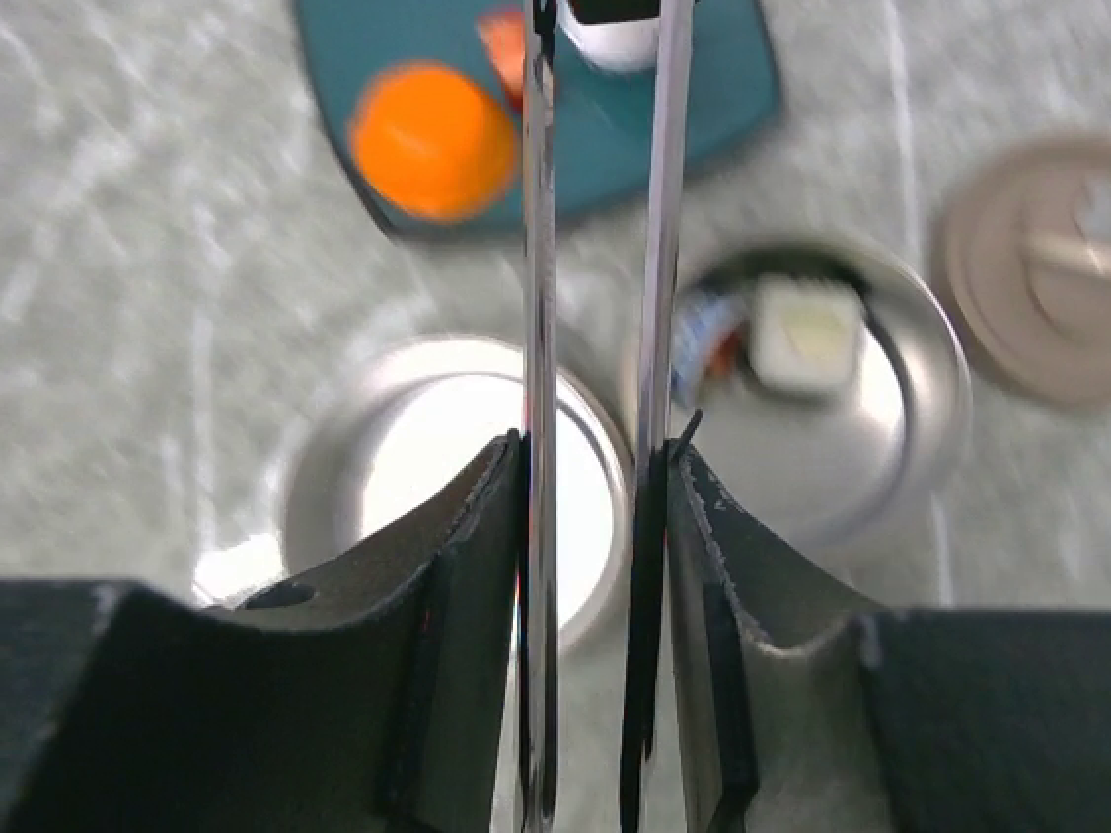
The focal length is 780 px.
Determine the physical width of the orange ball at (431, 137). Answer in millimeters. Return JSON.
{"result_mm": 63}
How far back from the lens is the orange ball at (431, 137)? Answer in millimeters. Return JSON.
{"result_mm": 284}
how far away is the orange ball at (431, 137) from the brown lid at (1086, 261)
Answer in millimeters. Return JSON.
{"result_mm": 247}
